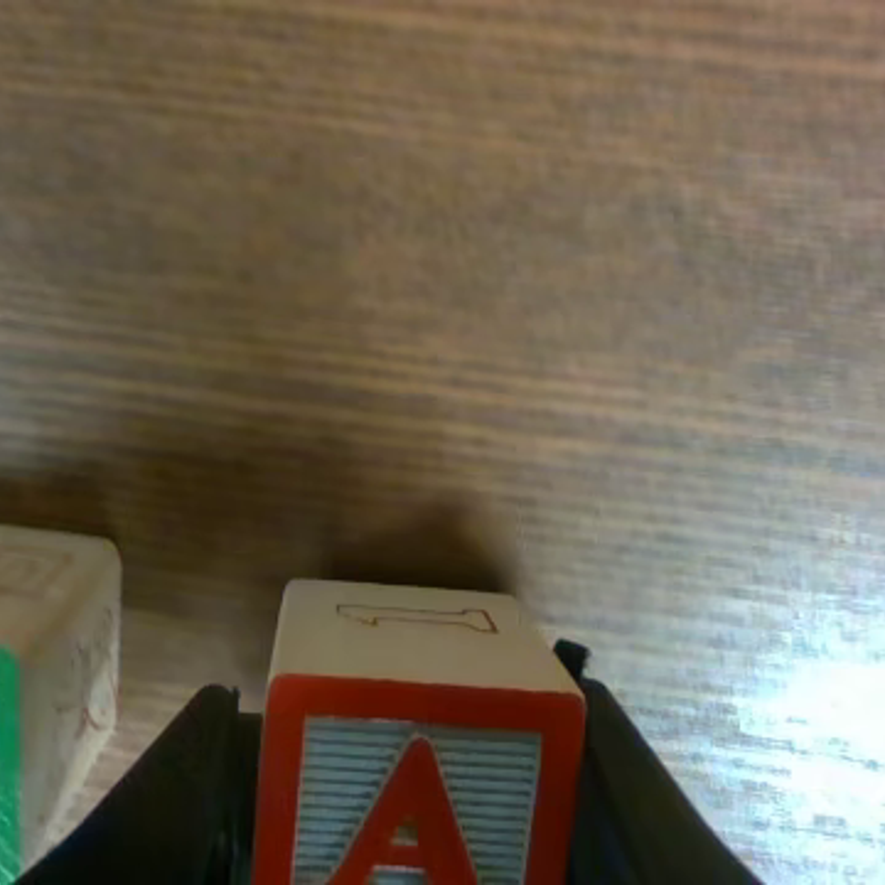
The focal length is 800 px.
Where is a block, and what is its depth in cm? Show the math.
Location: (421, 746)
Endpoints: (265, 730), (579, 753)
Span in the image = sqrt((579 - 265)^2 + (753 - 730)^2) = 315 px
True span: about 3.0 cm
Distance from the camera = focal length * true span / span in the image = 800 * 3.0 / 315 = 7.6 cm
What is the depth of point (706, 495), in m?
0.103
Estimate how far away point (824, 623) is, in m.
0.106
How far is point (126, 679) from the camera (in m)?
0.114
